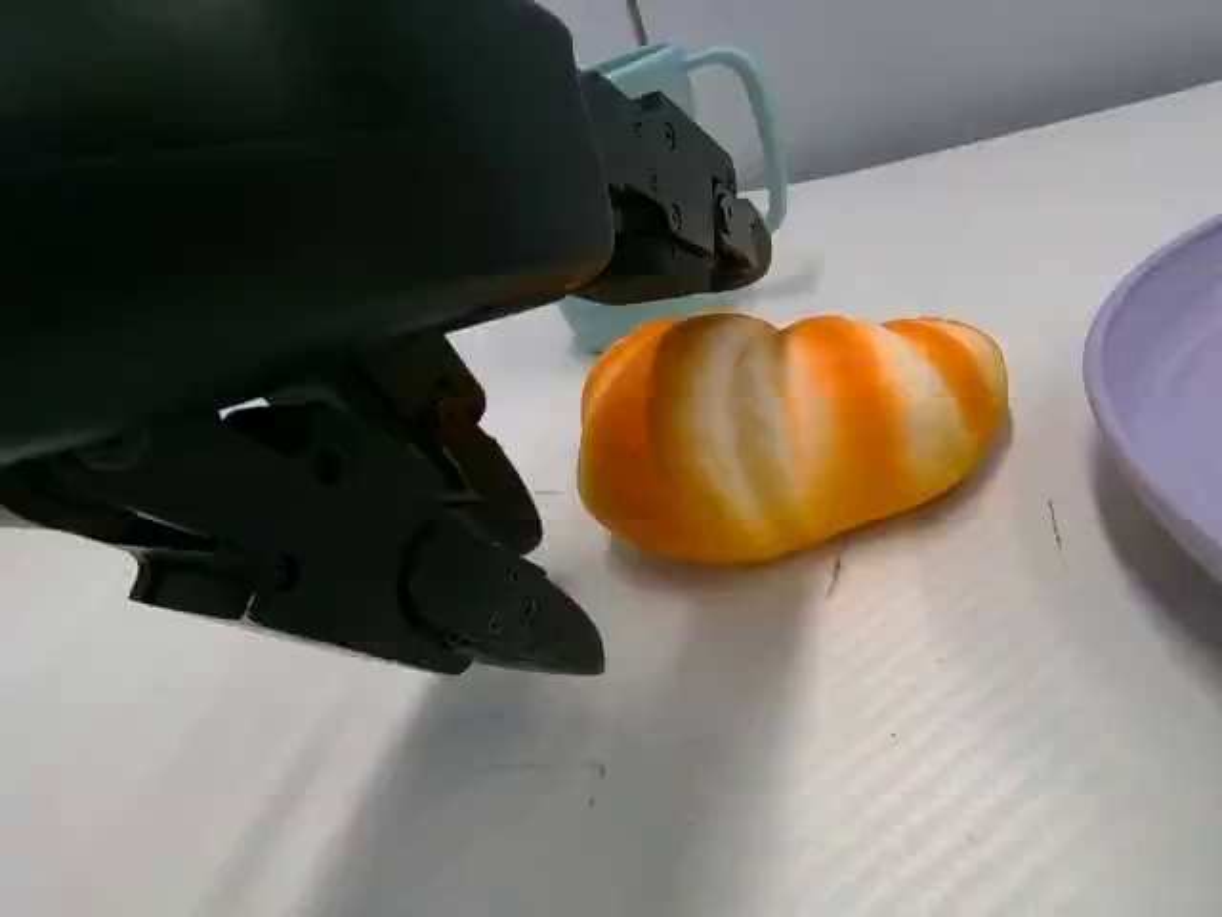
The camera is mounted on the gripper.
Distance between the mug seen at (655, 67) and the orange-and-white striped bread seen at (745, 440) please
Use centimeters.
15.5 centimeters.
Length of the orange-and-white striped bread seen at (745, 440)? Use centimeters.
9.1 centimeters.
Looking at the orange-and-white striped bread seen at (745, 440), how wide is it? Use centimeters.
5.1 centimeters.
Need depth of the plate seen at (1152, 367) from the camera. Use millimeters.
168 millimeters.
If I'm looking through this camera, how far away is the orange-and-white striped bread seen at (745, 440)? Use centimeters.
15.8 centimeters.
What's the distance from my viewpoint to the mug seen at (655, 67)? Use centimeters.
24.7 centimeters.
